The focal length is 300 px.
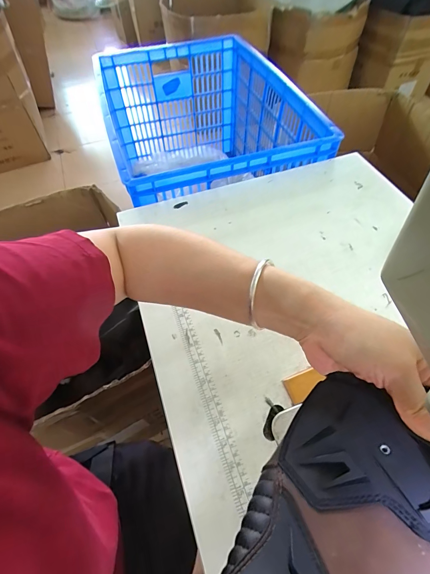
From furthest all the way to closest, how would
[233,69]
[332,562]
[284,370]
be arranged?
[233,69] > [284,370] > [332,562]

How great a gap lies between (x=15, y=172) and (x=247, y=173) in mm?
1833

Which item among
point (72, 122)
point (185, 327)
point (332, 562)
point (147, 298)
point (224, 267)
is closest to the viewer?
point (332, 562)

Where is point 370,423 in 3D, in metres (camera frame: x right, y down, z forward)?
(0.104, 0.091, 0.204)

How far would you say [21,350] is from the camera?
204mm

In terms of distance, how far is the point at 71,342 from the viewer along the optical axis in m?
0.27

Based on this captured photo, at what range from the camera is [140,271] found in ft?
1.00

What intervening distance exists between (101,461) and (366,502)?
458 mm

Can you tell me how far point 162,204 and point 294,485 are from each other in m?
0.54

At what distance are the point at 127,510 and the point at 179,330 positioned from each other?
0.26 meters

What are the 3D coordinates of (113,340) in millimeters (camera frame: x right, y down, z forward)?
(-363, 190, 1088)

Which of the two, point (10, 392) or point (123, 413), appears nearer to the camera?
point (10, 392)

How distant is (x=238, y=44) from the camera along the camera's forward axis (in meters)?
0.95

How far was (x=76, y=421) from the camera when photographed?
65.3 centimetres

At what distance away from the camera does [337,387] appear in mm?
236

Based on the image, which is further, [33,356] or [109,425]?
[109,425]

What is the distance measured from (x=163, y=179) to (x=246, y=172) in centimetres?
17.4

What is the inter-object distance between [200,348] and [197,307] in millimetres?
138

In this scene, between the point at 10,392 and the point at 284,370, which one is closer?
the point at 10,392

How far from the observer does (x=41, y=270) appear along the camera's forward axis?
230 mm

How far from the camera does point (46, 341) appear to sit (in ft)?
0.74

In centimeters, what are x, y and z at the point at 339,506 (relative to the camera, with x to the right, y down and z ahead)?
(7.3, 12.8, 17.8)

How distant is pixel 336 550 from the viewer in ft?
0.54
